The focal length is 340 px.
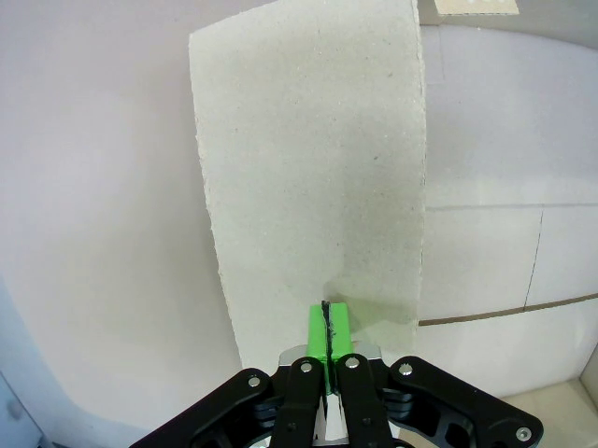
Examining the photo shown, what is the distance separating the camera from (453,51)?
0.18 meters

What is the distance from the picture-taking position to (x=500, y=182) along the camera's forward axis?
0.685 ft

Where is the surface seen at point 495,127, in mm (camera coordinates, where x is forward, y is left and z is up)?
(196, -137, 68)

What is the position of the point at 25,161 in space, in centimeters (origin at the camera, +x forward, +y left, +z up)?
(25.7, 26.8, 6.4)

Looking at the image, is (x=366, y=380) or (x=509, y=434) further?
(x=366, y=380)

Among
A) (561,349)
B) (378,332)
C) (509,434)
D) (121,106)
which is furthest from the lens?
(561,349)

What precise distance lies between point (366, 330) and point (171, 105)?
0.645 feet

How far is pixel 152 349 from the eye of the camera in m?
0.31

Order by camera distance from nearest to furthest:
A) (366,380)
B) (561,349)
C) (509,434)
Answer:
(509,434)
(366,380)
(561,349)

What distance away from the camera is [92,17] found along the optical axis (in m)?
0.20

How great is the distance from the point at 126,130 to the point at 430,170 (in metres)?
0.23

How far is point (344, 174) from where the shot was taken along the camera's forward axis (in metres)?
0.14

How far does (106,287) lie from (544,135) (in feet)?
1.30

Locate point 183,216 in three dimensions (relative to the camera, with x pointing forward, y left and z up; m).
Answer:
(0.253, 0.086, 0.008)

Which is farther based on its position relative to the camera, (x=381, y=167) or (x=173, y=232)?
(x=173, y=232)

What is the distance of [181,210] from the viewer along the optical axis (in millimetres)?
251

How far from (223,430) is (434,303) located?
8.30 inches

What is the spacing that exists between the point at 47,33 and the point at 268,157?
262 millimetres

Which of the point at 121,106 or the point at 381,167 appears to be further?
the point at 121,106

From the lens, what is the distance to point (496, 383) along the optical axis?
0.896 ft

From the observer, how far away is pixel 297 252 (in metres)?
0.16

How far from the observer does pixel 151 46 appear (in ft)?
0.68

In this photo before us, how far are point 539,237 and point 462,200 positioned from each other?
80 mm
